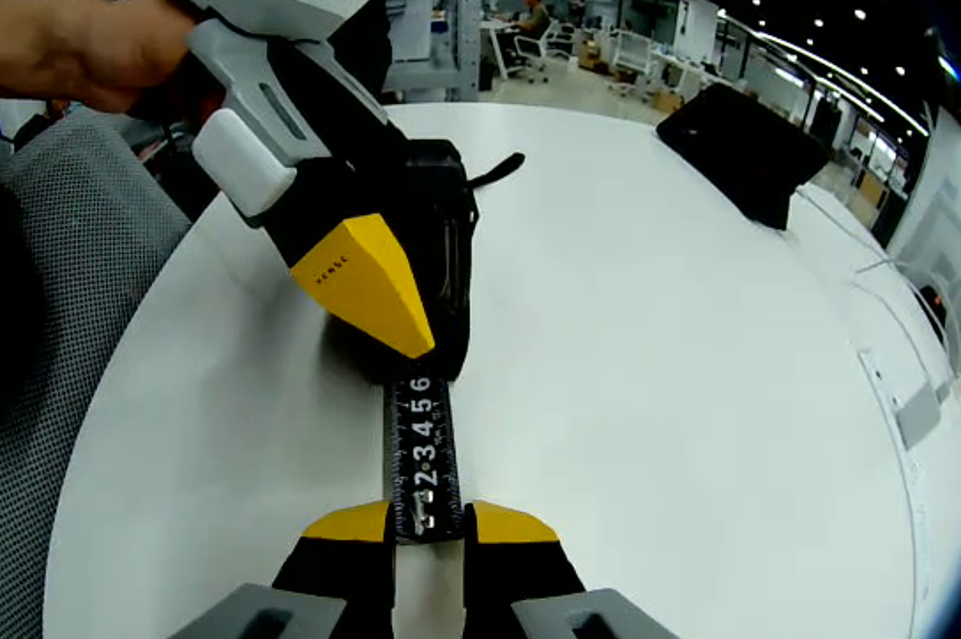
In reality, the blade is 2.1cm wide.
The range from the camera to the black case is 13.5cm.
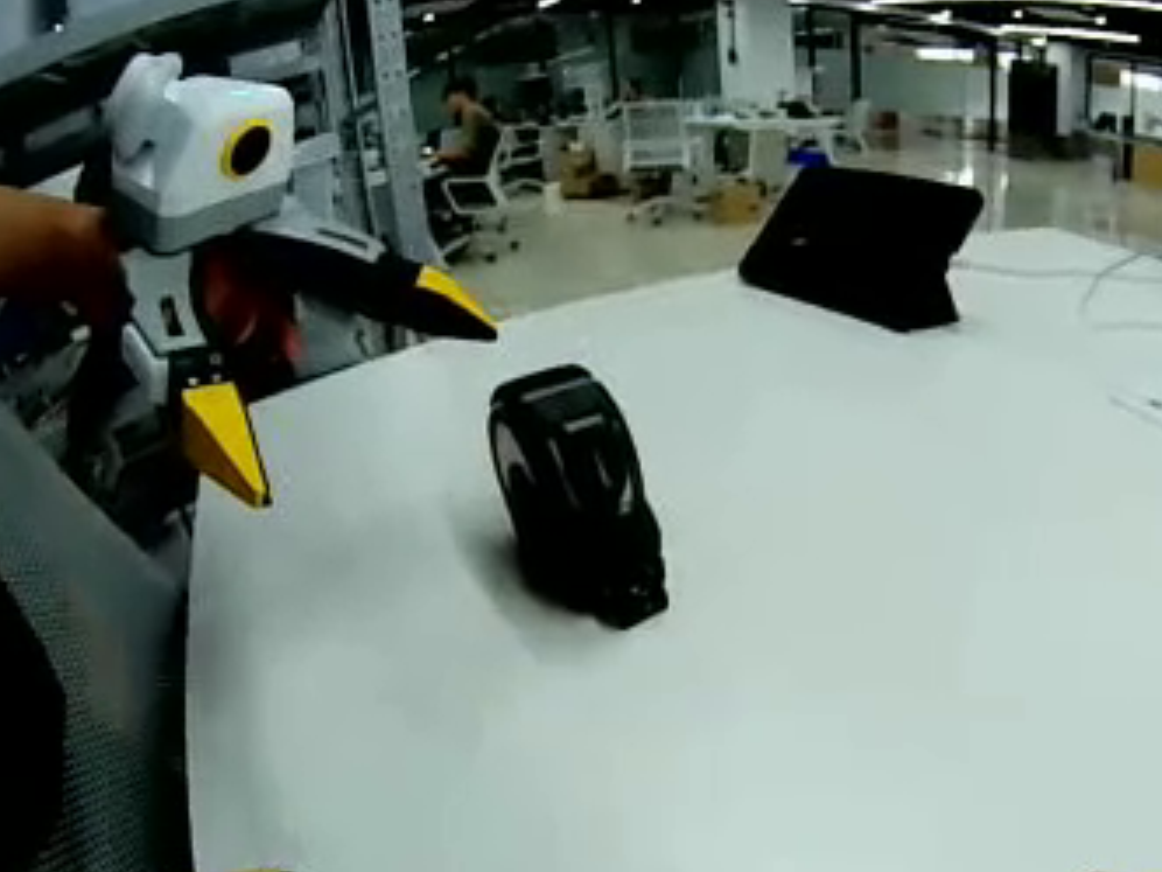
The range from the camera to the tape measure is 28.4cm.
